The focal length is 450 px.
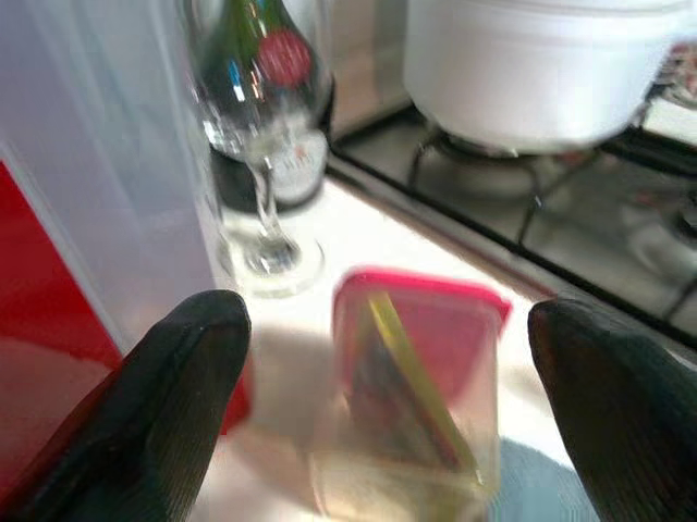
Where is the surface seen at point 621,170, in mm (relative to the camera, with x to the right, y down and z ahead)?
(236, -82, 385)

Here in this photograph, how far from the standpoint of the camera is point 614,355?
0.237 ft

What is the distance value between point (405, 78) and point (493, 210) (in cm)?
13.3

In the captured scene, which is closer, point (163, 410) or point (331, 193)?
point (163, 410)

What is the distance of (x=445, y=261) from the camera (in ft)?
1.03

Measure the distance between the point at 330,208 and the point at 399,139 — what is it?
0.11m

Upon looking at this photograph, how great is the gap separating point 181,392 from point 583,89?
0.30m

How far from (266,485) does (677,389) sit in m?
0.18

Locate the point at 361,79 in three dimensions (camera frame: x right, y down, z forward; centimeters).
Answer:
(0.9, -19.7, 47.4)

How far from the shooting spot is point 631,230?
32.9 cm

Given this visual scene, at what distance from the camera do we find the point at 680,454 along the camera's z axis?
59 millimetres

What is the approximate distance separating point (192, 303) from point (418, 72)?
0.31 meters

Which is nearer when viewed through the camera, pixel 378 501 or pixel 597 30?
pixel 378 501

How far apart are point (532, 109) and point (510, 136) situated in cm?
2.4

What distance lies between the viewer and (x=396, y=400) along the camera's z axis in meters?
0.15

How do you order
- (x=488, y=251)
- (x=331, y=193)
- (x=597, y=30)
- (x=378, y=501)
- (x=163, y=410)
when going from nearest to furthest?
(x=163, y=410) < (x=378, y=501) < (x=597, y=30) < (x=488, y=251) < (x=331, y=193)

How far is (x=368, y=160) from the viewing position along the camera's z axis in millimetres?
385

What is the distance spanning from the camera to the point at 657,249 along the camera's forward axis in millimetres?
314

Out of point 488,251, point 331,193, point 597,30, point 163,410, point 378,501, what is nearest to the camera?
point 163,410

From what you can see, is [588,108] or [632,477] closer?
[632,477]

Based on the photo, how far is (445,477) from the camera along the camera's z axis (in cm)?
13.4

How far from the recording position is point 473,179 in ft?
1.20

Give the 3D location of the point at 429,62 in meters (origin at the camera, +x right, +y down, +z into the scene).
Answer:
(0.057, -0.148, 0.324)
